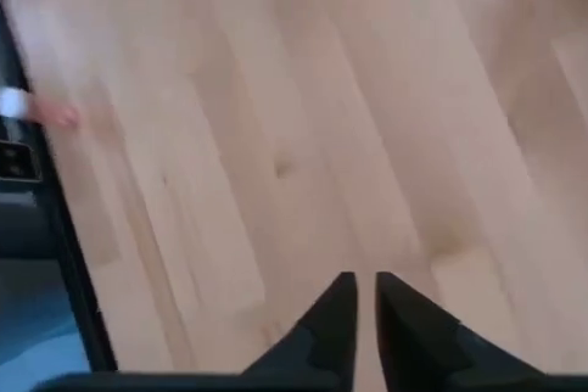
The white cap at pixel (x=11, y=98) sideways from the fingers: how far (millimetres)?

left by 301

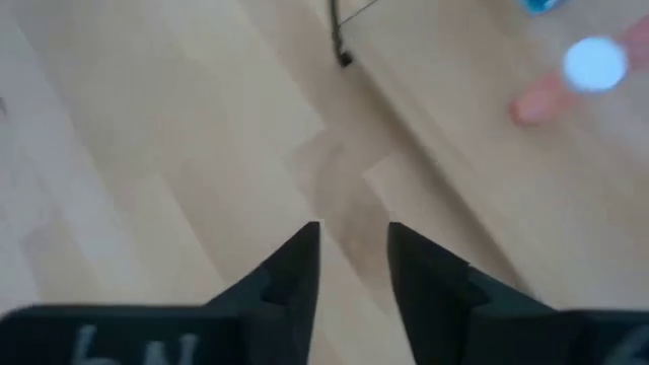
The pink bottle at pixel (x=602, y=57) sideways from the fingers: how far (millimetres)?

right by 122

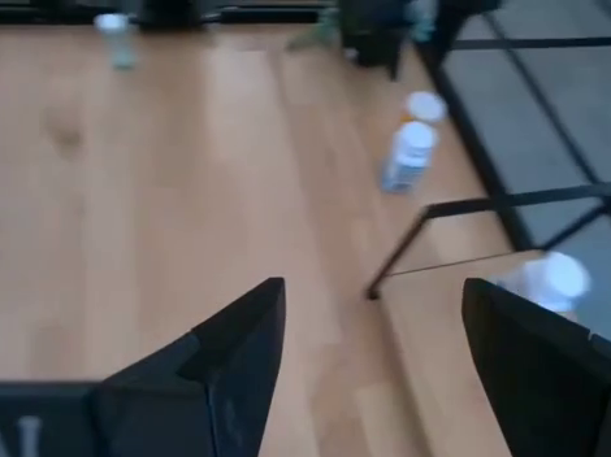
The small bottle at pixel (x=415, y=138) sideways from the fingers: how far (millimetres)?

right by 84

